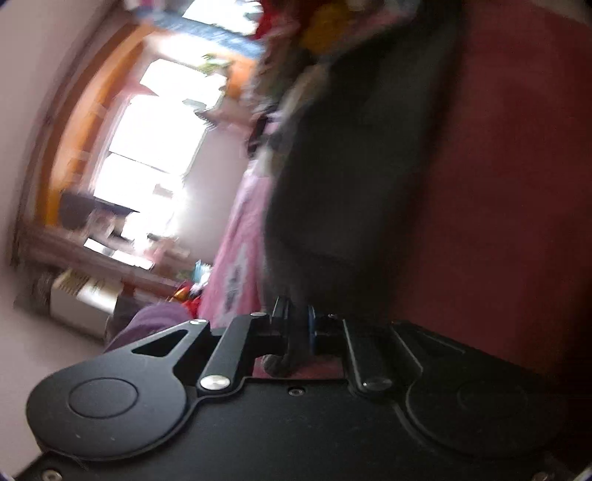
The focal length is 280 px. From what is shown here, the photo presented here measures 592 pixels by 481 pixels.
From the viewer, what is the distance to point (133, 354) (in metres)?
0.064

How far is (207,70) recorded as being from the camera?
248.9cm

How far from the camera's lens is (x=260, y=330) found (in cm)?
9.9

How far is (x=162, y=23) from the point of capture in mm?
1500

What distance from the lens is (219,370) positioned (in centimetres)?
6.4

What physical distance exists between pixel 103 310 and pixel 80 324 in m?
0.280

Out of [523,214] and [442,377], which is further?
[523,214]

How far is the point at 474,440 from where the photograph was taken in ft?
0.114

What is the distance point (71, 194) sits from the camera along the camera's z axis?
6.656ft

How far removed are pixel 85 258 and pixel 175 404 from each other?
2434mm

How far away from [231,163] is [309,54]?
2.875 meters

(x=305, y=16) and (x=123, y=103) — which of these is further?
(x=123, y=103)

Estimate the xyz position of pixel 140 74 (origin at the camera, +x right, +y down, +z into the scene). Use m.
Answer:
(-2.024, -2.103, 2.617)

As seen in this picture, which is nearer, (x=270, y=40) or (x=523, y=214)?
(x=523, y=214)

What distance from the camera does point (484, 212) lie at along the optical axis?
119 millimetres

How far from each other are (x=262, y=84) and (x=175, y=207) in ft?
9.454

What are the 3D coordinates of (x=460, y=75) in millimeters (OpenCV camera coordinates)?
(122, -123, 154)
